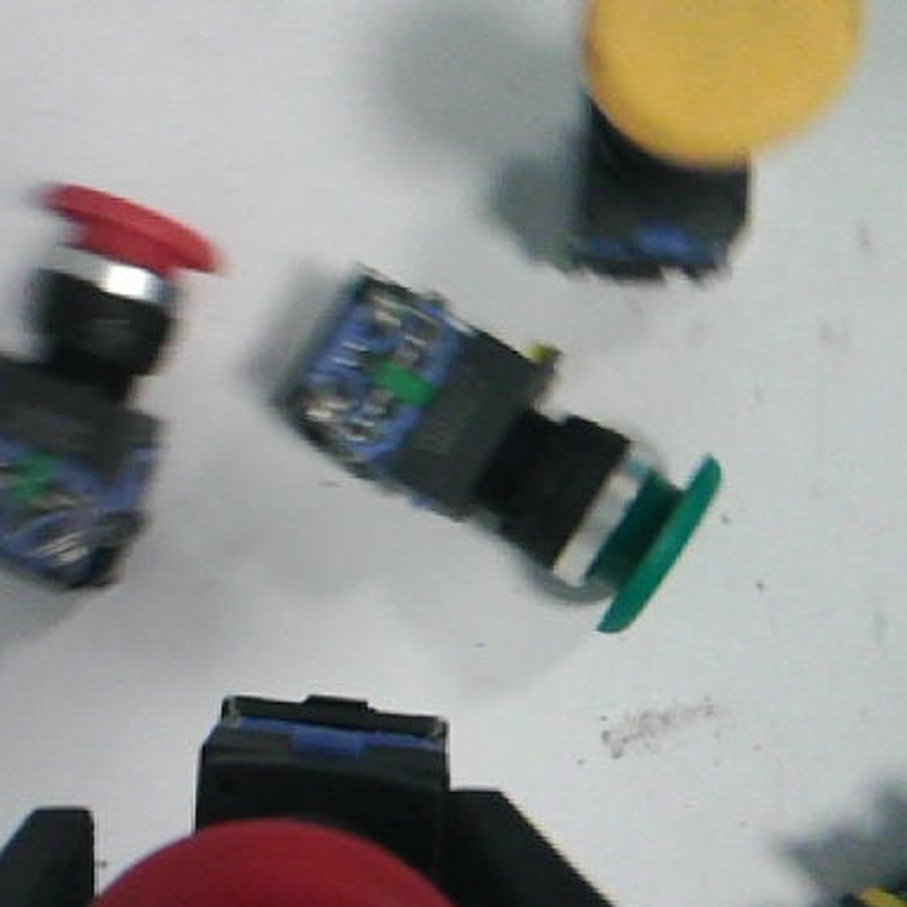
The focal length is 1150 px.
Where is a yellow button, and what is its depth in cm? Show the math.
Position in the image: (700, 81)
Opposite edges: (590, 83), (842, 83)
Span in pixels = 842 − 590 = 252 px
Real span ≈ 3.4 cm
Distance = focal length × real span ÷ span in pixels = 1150 × 3.4 ÷ 252 = 15.5 cm
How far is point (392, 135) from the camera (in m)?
0.243
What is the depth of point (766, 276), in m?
0.235
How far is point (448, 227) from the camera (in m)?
0.242
